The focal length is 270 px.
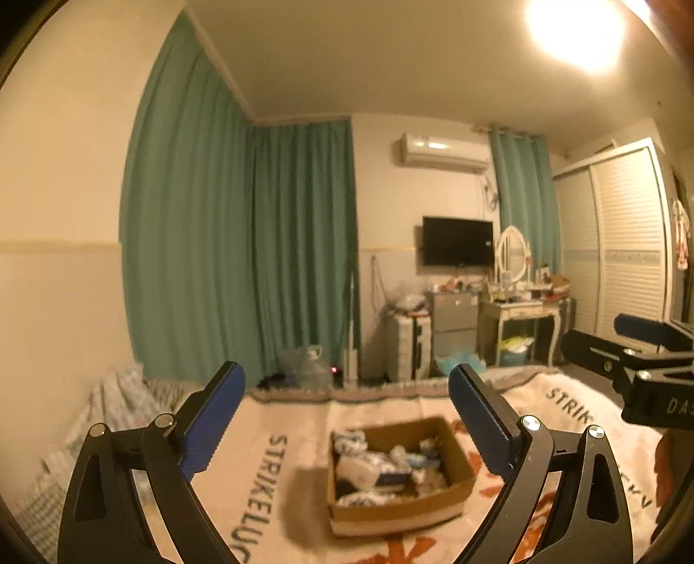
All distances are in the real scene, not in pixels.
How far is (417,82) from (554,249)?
6.973 feet

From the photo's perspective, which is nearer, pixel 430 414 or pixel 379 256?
pixel 430 414

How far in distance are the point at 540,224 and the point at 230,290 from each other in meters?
2.896

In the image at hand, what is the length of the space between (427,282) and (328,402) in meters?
1.763

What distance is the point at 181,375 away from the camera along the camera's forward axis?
42.76 inches

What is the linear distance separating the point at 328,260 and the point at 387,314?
690 mm

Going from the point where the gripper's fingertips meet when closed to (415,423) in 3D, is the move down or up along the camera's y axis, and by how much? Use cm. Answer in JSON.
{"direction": "down", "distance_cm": 21.4}

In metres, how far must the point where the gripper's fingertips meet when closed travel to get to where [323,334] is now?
2.242

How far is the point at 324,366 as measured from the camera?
182.1cm

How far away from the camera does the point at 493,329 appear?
2.005 m

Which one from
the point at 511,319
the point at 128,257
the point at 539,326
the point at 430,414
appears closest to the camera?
the point at 430,414

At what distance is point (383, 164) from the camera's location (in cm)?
222.0

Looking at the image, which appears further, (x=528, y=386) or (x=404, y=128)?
(x=404, y=128)

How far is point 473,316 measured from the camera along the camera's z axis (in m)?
1.937

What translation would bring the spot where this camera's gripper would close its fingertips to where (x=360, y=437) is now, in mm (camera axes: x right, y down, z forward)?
(29, 224, 295)

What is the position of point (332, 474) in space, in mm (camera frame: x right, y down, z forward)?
(-18, 280, 341)

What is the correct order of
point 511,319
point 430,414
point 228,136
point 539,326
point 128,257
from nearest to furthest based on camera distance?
point 430,414
point 128,257
point 228,136
point 511,319
point 539,326

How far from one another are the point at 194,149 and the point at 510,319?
2.516 m

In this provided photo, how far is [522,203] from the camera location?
6.972ft

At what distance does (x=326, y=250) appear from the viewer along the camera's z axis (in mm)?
2294

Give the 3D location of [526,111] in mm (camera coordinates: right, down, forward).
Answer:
(1724, -1704, 1646)

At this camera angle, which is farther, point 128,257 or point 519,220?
point 519,220

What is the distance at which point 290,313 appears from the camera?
233.8cm

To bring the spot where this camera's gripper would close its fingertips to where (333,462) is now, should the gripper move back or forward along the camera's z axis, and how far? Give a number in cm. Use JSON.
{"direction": "forward", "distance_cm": 25.5}

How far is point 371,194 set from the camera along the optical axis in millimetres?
2245

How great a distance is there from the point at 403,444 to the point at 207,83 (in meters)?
2.009

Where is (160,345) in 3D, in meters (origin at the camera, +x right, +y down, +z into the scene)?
(-0.797, 0.233, 0.947)
